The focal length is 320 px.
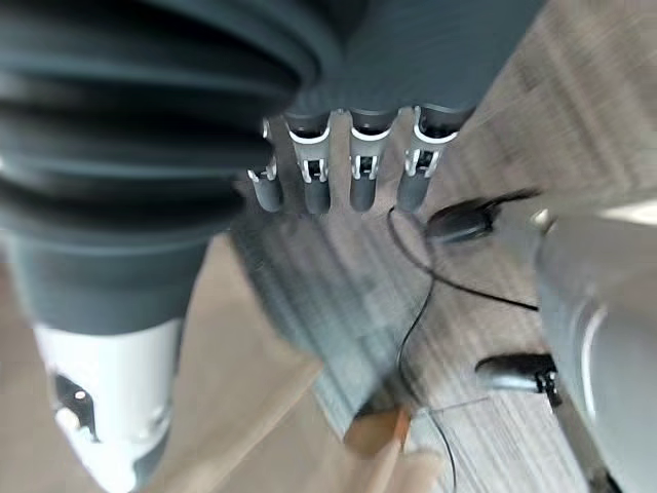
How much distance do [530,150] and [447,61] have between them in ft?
1.937

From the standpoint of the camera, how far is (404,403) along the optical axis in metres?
0.698

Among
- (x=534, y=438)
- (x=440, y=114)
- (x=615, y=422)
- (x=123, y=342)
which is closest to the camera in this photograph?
(x=123, y=342)

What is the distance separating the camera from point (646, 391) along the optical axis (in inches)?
5.79

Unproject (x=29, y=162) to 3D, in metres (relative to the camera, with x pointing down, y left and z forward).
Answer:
(-0.014, 0.039, 0.045)

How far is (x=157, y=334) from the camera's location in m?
0.067

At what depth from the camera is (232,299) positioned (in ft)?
1.452

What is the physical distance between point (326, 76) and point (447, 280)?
2.017 feet

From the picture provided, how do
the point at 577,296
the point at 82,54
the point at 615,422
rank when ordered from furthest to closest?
1. the point at 577,296
2. the point at 615,422
3. the point at 82,54

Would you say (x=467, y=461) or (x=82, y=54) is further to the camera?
(x=467, y=461)

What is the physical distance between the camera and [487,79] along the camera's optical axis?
88 mm

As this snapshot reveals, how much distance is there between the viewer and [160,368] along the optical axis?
2.81 inches

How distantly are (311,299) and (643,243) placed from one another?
587mm

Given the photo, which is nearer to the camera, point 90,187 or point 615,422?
point 90,187

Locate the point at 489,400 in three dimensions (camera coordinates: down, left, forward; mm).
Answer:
(270, -345, 637)

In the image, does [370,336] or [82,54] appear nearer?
[82,54]

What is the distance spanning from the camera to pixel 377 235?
66.5 centimetres

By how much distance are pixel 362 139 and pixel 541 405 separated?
69.5 centimetres

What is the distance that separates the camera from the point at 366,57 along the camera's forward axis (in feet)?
0.236

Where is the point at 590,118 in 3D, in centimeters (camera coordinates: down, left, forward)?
(-22.8, -44.0, 51.2)

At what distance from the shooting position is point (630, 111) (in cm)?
49.2

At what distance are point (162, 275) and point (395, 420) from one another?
2.320 feet

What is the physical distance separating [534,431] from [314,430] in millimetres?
467
